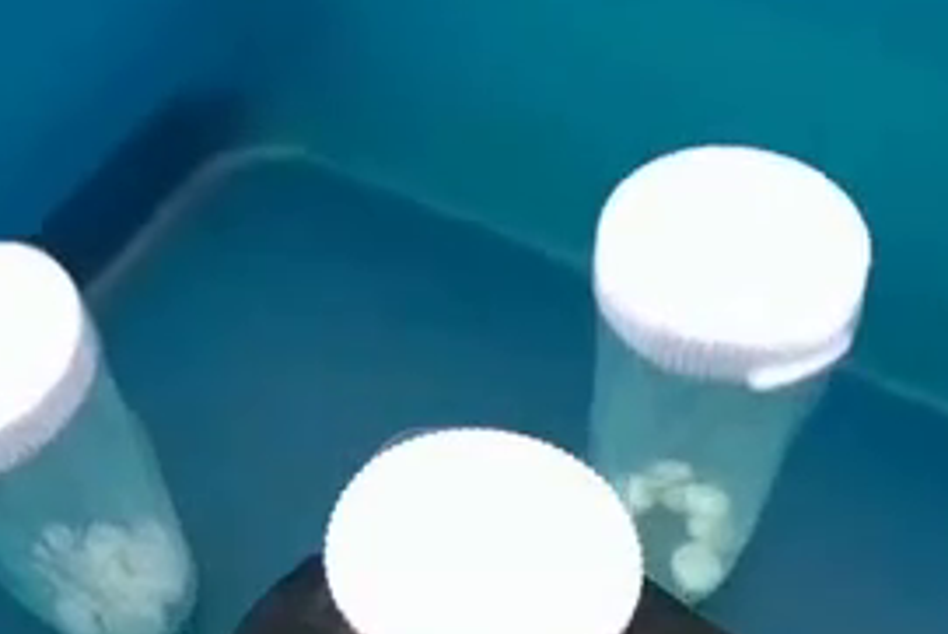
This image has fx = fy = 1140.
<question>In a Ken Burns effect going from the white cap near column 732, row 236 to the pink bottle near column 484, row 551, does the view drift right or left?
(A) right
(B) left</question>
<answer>(B) left</answer>
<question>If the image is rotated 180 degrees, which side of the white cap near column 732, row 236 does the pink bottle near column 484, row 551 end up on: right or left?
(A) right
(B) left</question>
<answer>(A) right</answer>
